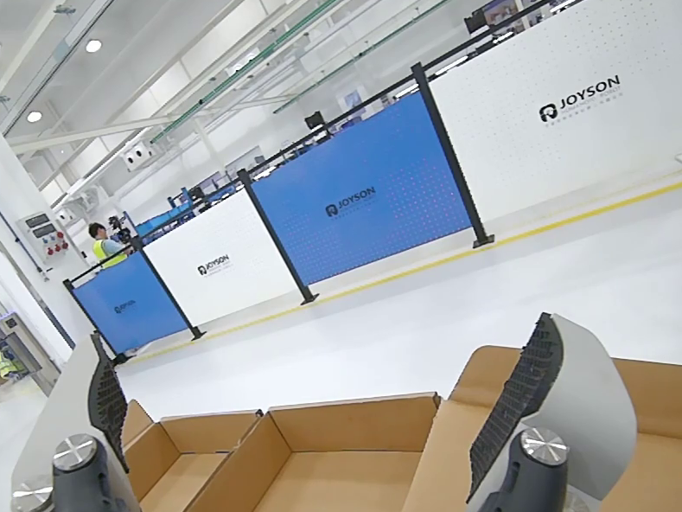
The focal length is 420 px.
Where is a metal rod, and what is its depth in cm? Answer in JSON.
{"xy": [483, 239], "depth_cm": 254.4}
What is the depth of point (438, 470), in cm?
30.8
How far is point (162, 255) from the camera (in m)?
3.205
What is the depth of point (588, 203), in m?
2.401
